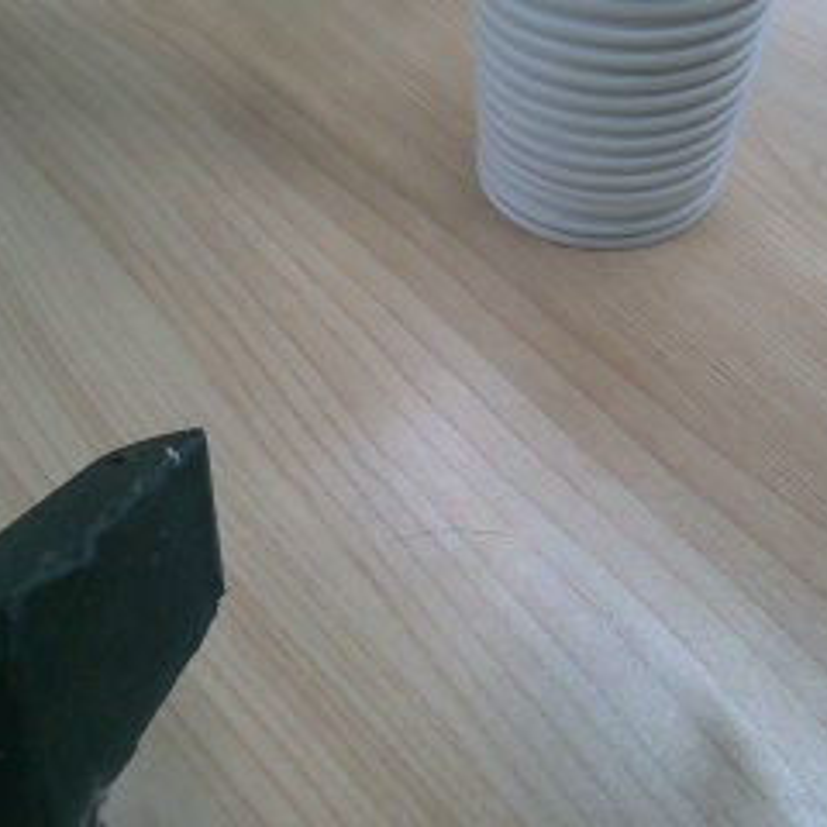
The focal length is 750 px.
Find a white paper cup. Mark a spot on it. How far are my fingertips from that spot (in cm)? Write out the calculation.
Where the fingertips would meet: at (557, 456), depth: about 11.2 cm
White paper cup: at (608, 77), depth: about 16.4 cm
Forward = object depth - fingertip depth = 16.4 - 11.2 = 5.2 cm
Right of the fingertips: about 1.5 cm
Down from the fingertips: about -8.0 cm
Total distance = sqrt(forward^2 + right^2 + down^2) = sqrt(5.2^2 + 1.5^2 + (-8.0)^2) = 9.7 cm
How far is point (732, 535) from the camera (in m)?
0.156
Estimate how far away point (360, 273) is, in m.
0.201
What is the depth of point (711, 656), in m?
0.142
